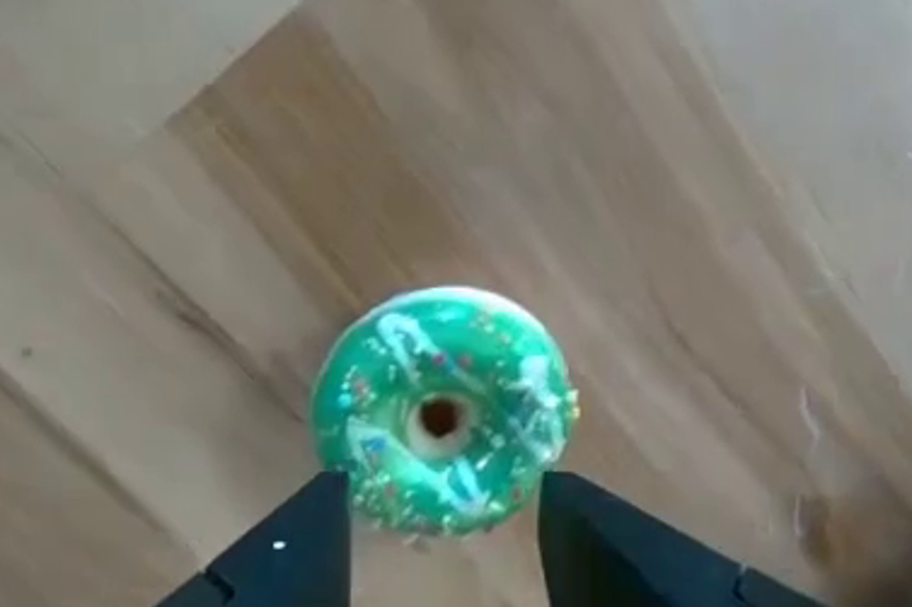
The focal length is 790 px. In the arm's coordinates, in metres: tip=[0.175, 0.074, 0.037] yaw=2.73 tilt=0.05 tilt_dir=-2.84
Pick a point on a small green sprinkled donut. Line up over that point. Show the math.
Small green sprinkled donut: at (443, 400)
Spot straight below the gripper: (436, 407)
Gap right in the picture ≈ 0.001 m
Gap up in the picture ≈ 0.000 m
Picture right, in the arm's axes = (cos(yaw), sin(yaw)) = (cos(2.73), sin(2.73)) = (-0.916, 0.400)
Picture up, in the arm's axes = (-sin(yaw), cos(yaw)) = (-0.400, -0.916)
Move = gap right × picture right + gap up × picture up = 0.001 × (-0.916, 0.400) + 0.000 × (-0.400, -0.916) = (-0.001, 0.000) m
Goal = tip + move = (0.175, 0.074) + (-0.001, 0.000) = (0.174, 0.074) m
Length of the move = √((-0.001)² + 0.000²) = 0.001 m
Already lined up (within 0.02 m)? 0.001 < 0.02, so yes
